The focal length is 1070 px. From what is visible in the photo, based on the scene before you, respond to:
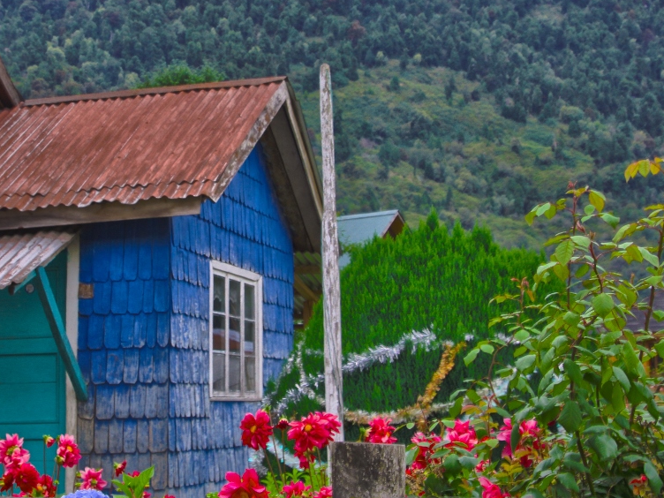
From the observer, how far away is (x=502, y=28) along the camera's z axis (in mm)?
69533

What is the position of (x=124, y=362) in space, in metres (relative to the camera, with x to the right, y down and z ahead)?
(-1.64, 0.90, 8.38)

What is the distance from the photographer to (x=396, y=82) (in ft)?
196

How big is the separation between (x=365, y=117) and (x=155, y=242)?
4758 cm

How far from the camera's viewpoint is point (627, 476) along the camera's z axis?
3.13 metres

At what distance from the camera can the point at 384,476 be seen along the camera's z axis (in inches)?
93.5

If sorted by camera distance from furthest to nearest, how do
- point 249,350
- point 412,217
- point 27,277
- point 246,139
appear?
point 412,217 → point 249,350 → point 246,139 → point 27,277

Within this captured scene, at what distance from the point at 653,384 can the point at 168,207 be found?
5180 mm

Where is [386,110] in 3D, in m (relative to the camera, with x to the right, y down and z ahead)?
(2.87, -7.33, 56.91)

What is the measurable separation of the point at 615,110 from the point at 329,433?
2442 inches

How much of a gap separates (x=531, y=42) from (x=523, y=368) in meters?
68.2

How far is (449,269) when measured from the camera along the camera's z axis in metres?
10.8

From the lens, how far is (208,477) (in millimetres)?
9060

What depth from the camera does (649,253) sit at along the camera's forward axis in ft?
10.2

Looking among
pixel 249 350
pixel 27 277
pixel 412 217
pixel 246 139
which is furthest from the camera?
pixel 412 217

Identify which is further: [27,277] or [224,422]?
[224,422]

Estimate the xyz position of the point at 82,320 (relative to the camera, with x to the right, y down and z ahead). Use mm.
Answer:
(-2000, 572, 8473)

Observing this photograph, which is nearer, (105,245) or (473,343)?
(105,245)

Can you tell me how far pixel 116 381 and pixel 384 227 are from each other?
971 centimetres

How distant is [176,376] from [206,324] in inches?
32.4

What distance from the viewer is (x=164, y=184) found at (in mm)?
8147

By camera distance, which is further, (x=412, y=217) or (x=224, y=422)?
(x=412, y=217)

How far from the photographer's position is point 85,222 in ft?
26.8
